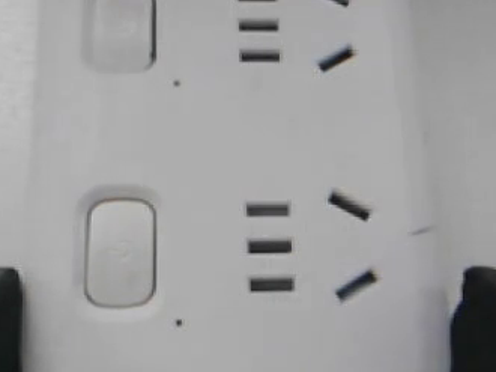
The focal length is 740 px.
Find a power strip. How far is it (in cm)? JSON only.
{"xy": [233, 288], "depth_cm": 12.4}
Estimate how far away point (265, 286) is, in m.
0.124
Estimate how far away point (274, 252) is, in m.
0.127
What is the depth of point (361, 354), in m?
0.121
